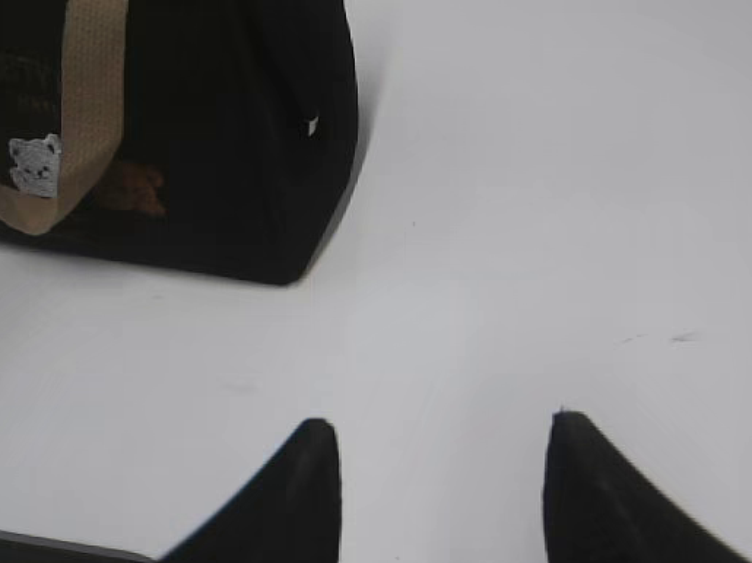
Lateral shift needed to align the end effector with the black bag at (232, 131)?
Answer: left 9.7 centimetres
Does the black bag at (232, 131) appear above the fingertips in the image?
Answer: yes
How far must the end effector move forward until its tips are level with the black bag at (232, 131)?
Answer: 25.6 centimetres
